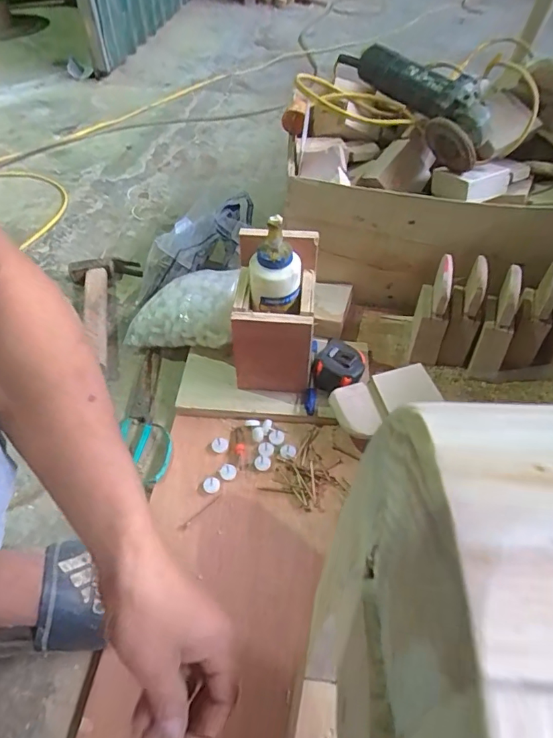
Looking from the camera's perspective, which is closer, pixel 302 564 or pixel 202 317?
pixel 302 564

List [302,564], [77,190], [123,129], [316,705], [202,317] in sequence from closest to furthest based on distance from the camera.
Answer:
[316,705]
[302,564]
[202,317]
[77,190]
[123,129]

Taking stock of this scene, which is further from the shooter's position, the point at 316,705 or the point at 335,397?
the point at 335,397

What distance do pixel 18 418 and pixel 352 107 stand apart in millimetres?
740

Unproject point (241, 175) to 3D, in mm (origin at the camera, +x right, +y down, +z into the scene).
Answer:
(-81, -448, 1112)

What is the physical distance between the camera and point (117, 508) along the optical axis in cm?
32.4

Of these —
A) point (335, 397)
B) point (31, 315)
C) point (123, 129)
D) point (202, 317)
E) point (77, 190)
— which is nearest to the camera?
point (31, 315)

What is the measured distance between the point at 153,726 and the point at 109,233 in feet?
2.788

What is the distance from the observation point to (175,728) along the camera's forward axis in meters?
0.318

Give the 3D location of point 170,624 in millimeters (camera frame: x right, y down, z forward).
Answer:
(-69, 164, 310)

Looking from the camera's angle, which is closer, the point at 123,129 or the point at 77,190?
the point at 77,190

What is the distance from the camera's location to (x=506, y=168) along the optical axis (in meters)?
0.718

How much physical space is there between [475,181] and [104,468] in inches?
25.55

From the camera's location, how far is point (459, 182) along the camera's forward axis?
2.323 feet

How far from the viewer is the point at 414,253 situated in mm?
704

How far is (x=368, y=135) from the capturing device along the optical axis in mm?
825

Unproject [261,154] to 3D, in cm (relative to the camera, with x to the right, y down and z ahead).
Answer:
(-3.7, -53.7, 120.1)

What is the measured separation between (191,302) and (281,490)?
0.989ft

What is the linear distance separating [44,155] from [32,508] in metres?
0.962

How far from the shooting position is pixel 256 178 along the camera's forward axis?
41.32 inches

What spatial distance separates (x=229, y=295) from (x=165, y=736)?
0.494 metres

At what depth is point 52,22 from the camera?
6.278 ft

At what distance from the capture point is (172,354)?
2.456 feet
